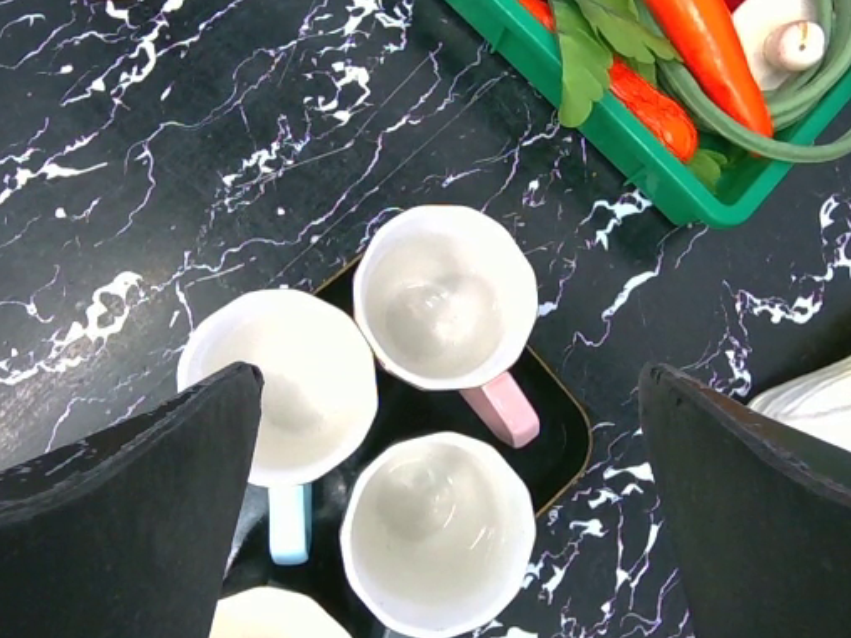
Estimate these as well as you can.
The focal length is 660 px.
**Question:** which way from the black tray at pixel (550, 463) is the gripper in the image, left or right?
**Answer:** left

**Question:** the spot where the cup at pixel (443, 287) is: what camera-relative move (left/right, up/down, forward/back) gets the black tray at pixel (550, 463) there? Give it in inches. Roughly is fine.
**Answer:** left 3, up 4, back 3

